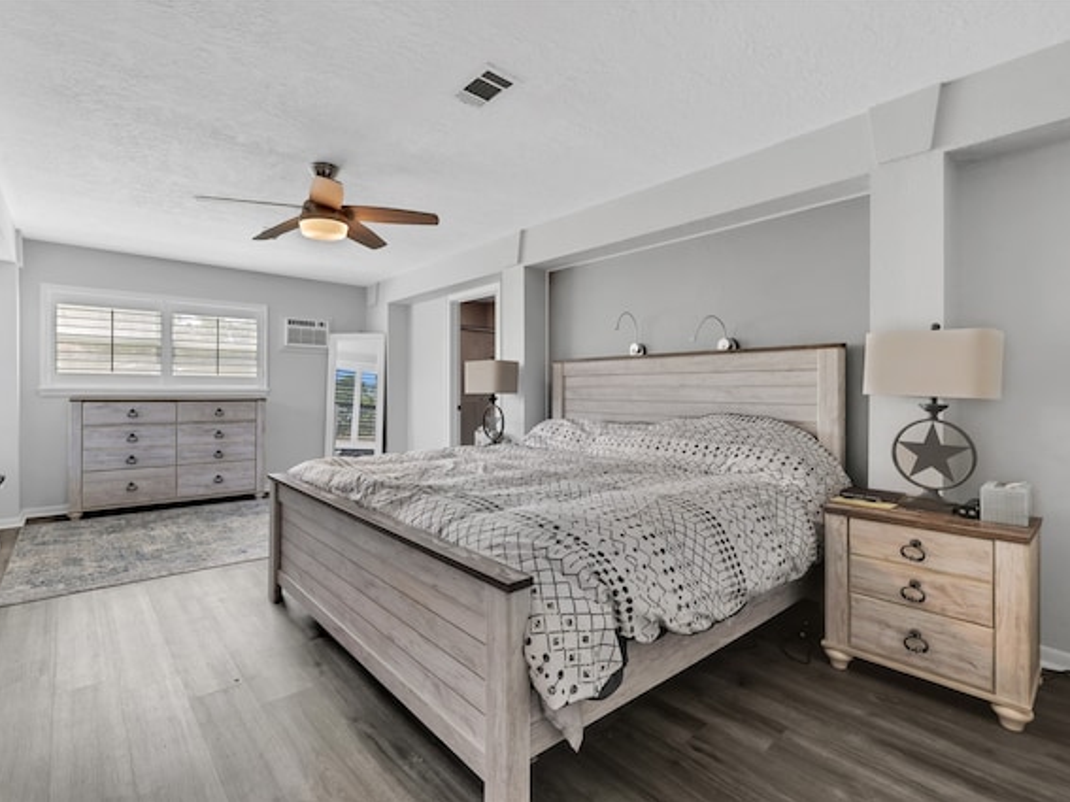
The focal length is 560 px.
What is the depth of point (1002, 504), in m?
2.020
